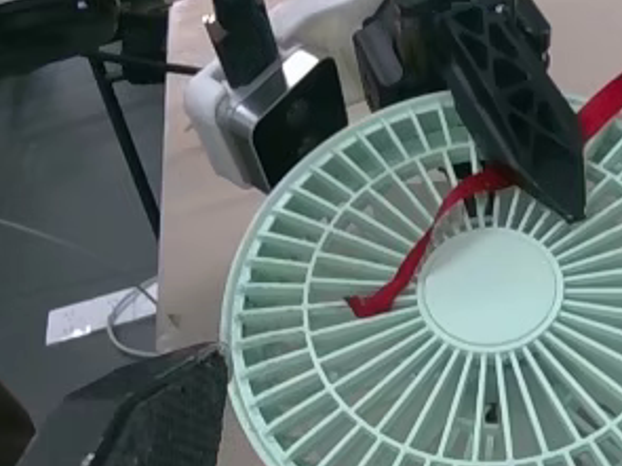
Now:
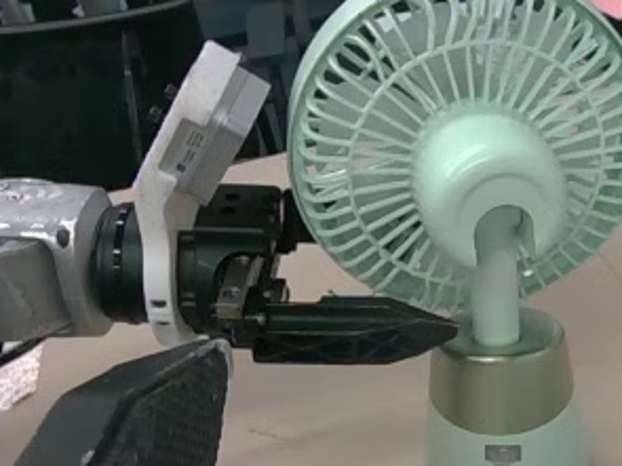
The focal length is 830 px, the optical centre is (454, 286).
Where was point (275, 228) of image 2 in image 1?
moved
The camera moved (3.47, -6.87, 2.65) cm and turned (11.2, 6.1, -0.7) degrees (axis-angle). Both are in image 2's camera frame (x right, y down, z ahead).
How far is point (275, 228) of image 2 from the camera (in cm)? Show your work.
In image 1: it moved, so can't triangulate
Depth ≈ 33.3 cm
